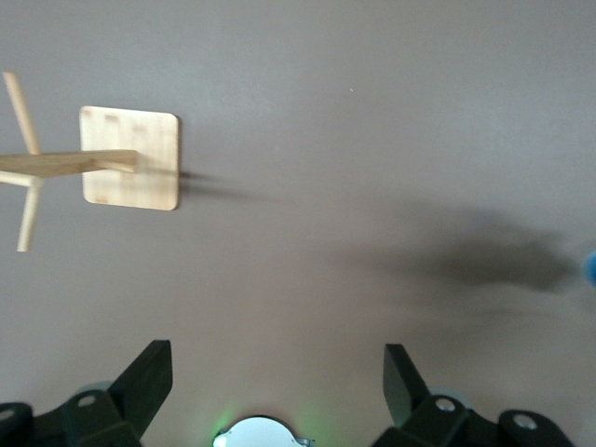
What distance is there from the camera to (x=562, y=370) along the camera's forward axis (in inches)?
26.68

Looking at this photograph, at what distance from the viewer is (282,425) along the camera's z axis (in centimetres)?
71.8

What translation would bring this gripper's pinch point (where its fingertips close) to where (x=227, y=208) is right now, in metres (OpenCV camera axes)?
(-0.116, -0.096, 0.459)

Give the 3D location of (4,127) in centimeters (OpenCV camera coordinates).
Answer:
(-49.9, -16.9, 60.2)

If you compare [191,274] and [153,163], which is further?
[191,274]

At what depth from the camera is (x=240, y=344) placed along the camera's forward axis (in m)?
0.684

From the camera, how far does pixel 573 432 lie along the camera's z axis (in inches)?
27.88

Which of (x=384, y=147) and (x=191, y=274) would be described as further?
(x=191, y=274)

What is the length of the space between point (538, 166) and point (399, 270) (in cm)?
28.5

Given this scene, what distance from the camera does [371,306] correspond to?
65.9 cm

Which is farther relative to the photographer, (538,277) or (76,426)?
(538,277)

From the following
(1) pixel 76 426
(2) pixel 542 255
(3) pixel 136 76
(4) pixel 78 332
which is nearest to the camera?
(1) pixel 76 426

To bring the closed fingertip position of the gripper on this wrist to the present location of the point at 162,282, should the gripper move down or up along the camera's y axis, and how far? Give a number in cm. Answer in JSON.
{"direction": "down", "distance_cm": 3.9}

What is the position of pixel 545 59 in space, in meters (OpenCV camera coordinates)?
(0.378, -0.261, 0.553)

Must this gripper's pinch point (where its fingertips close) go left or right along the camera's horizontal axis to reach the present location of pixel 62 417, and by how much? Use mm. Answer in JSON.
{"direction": "left", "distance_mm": 56}

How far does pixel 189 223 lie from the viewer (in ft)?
2.072

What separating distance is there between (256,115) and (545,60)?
45.8cm

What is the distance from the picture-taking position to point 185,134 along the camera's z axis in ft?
1.956

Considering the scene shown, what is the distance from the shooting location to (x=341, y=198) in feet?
2.014

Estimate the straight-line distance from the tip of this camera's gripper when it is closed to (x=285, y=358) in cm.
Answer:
55.8

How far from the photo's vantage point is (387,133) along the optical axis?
1.925 ft

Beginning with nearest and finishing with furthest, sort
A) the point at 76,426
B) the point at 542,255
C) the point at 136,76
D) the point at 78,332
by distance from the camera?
1. the point at 76,426
2. the point at 136,76
3. the point at 542,255
4. the point at 78,332

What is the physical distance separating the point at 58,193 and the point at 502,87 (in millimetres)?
763

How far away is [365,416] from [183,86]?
696mm

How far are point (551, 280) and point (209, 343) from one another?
636mm

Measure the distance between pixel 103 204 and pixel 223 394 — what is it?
42.7cm

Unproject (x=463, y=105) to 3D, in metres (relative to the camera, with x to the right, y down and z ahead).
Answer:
(0.259, -0.195, 0.573)
